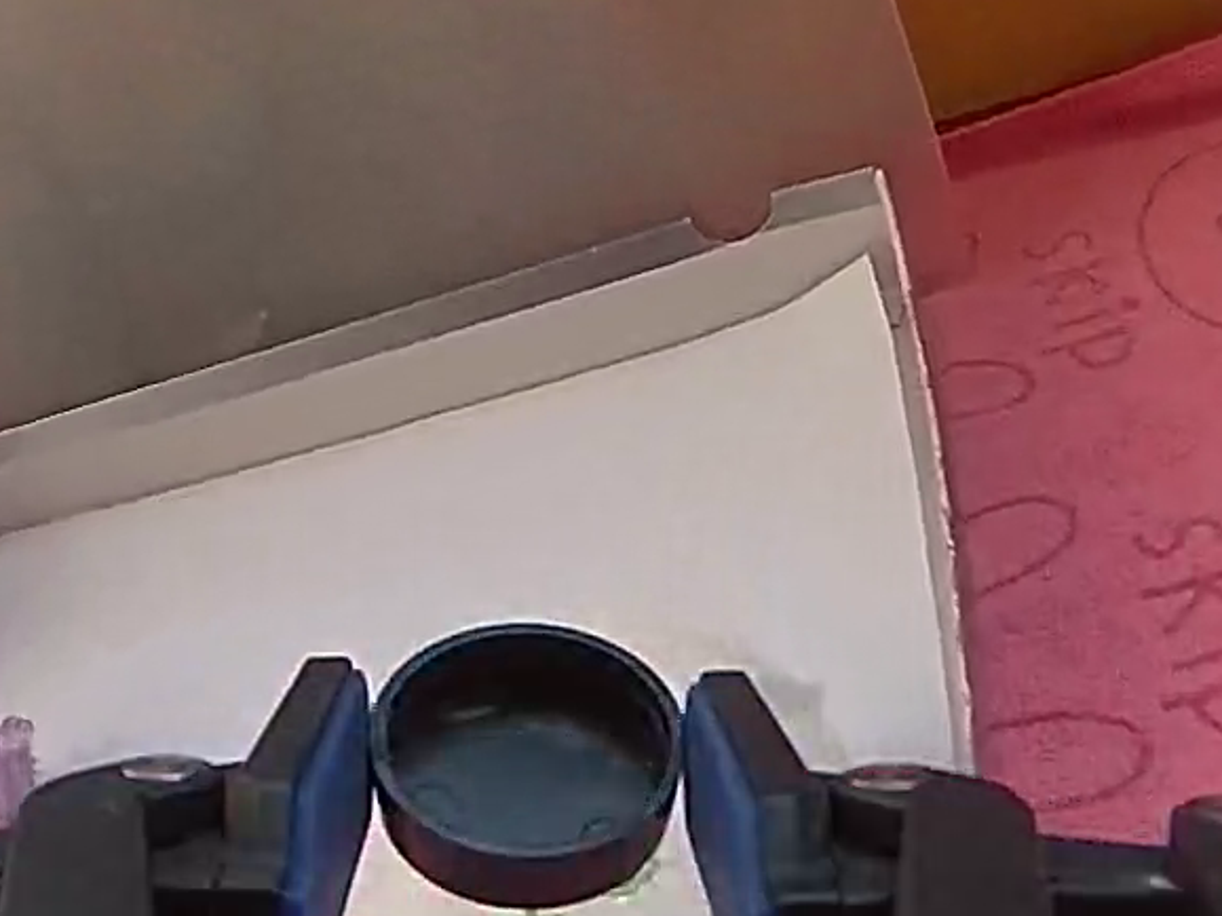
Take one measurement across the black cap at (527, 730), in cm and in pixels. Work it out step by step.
Actual size ~ 2.7 cm
Edge pixels: (527, 625), (527, 910)
Size in pixels = 910 - 625 = 285 px
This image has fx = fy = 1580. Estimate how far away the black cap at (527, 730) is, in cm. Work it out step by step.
Depth = focal length * actual size / size in pixels = 1580 * 2.7 / 285 = 15.0 cm
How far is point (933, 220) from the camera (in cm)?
37.0
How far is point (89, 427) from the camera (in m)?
0.429
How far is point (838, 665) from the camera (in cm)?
28.9
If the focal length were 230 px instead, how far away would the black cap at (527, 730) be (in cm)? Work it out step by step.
Depth = focal length * actual size / size in pixels = 230 * 2.7 / 285 = 2.2 cm
